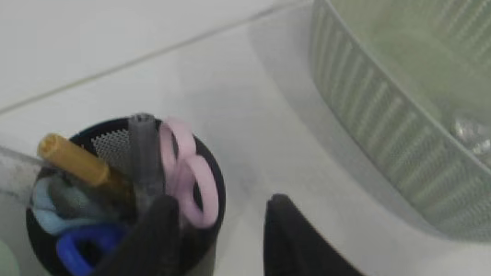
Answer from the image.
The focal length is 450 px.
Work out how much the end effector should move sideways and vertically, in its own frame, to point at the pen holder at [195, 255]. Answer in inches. left 0.4 / down 1.9
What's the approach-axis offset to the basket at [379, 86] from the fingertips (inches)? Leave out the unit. 5.8
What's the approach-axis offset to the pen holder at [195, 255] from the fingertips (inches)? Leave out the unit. 1.9
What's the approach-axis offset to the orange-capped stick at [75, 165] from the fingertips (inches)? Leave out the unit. 2.8
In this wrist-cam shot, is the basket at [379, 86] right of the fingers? yes
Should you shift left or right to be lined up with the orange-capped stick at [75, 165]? left
